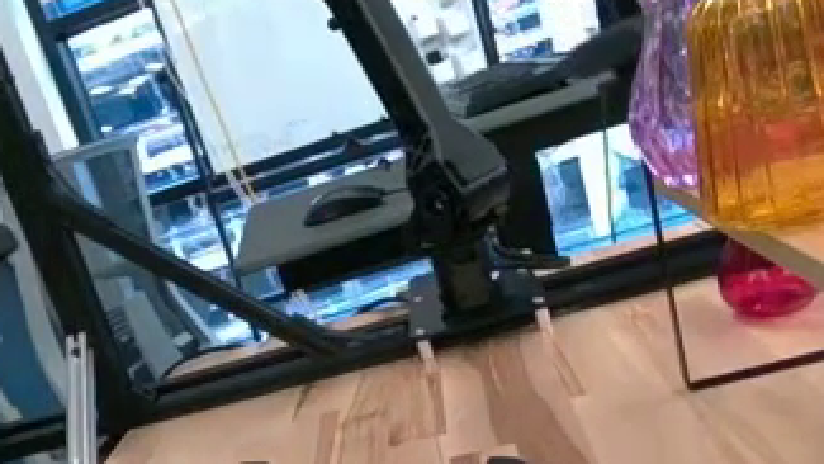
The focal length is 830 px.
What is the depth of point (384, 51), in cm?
69.8
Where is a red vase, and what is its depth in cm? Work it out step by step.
Pixel: (761, 290)
Edge pixels: (719, 267), (796, 311)
Apparent span = sqrt((796 - 719)**2 + (311 - 267)**2) = 89 px
Actual span ~ 6.1 cm
Distance = focal length * actual span / apparent span = 830 * 6.1 / 89 = 56.9 cm
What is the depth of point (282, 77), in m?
3.321
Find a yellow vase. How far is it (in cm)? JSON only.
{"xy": [789, 161], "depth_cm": 30.3}
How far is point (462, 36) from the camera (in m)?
3.223
